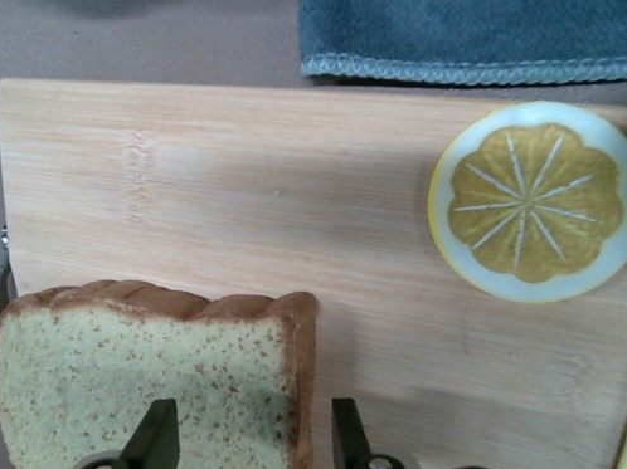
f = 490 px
**How far away from the viewer does the surface at (176,376) sit? Tell me briefly.**
Maybe 176mm.

**Determine whether the surface at (441,131) is positioned farther from the camera than the surface at (233,416). Return a boolean.**
False

**Which one's nearer, the surface at (363,52) or the surface at (45,101)? Tell me briefly.**
The surface at (363,52), it seems.

**Estimate, in the real 3D scene, the distance from the surface at (171,380) to the surface at (176,376). Answer in a sentence.**
I'd say 3mm.

**From the camera, how far is the surface at (171,380)? Tell me briefly.**
Close to 178mm.

**is the surface at (11,162) further away than 300mm from cam
Return a boolean.**
False

